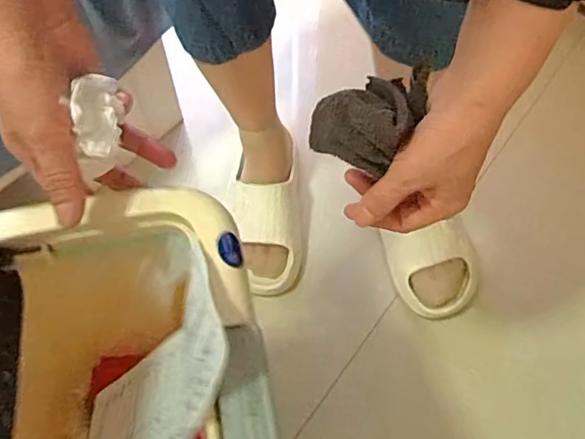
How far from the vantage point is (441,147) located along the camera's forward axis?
327 mm

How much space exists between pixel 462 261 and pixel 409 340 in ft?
0.383

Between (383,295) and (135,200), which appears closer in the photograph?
(135,200)

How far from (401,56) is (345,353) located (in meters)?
0.343

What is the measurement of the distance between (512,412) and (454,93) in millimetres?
449

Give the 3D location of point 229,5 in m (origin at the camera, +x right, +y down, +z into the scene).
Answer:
(-0.061, -0.208, 0.493)

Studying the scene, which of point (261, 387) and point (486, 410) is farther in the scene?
point (486, 410)

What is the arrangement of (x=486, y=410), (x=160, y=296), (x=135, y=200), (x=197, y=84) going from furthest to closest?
(x=197, y=84) > (x=486, y=410) > (x=160, y=296) > (x=135, y=200)

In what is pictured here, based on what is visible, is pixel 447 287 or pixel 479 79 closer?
pixel 479 79

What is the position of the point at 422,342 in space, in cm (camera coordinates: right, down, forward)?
(15.6, 14.4, 66.2)

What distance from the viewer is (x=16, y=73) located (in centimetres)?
27.6

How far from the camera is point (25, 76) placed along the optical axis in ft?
0.906

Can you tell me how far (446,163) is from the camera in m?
0.328

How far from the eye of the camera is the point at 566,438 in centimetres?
62.8

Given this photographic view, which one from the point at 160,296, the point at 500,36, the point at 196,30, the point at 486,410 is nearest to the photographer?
the point at 500,36

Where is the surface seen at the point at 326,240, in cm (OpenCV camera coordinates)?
(4.5, 2.5, 71.6)

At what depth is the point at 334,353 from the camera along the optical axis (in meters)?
0.642

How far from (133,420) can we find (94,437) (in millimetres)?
35

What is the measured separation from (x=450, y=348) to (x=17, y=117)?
21.42 inches

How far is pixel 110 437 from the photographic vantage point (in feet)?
1.151

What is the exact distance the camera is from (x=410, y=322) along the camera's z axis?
0.672m

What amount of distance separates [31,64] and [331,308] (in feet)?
1.533

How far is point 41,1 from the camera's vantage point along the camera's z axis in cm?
27.9
